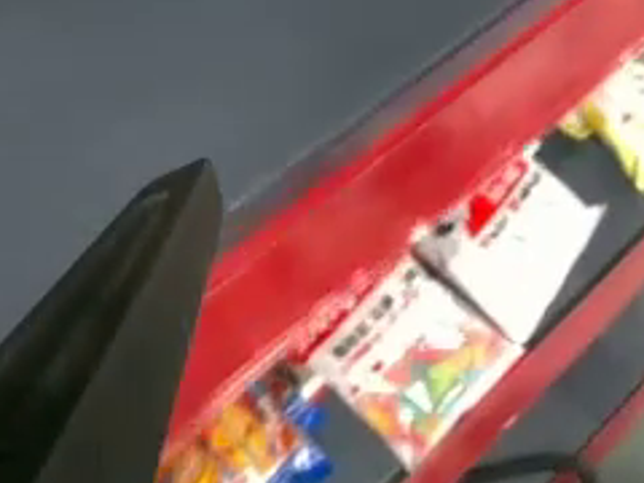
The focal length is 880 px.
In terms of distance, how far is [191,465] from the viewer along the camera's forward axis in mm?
621

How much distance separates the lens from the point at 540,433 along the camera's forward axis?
3.423 ft

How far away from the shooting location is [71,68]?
0.301 meters

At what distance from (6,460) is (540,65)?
250 mm

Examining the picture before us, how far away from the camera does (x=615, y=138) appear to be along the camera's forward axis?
731 millimetres

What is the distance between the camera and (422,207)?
29.1cm

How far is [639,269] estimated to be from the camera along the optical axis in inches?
28.37

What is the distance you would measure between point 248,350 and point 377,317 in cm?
38.7

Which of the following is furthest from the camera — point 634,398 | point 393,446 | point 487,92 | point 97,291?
point 634,398

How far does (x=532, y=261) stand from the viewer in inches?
26.91

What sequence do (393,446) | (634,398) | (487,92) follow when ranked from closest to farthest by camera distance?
1. (487,92)
2. (393,446)
3. (634,398)

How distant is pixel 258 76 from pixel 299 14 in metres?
0.029

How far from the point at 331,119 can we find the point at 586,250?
18.84 inches

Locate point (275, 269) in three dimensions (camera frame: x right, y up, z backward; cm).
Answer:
(-1.2, -0.8, -26.7)

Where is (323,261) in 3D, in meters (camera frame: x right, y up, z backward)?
(0.002, -0.006, -0.276)

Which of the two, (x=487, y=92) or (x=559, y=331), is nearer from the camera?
(x=487, y=92)

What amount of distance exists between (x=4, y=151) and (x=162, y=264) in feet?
0.638

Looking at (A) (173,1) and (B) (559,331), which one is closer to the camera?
(A) (173,1)

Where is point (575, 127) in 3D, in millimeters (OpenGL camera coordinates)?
(223, 101, -753)

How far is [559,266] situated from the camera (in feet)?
2.254

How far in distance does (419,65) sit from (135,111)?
89 mm

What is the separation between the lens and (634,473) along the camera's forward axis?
3.624ft
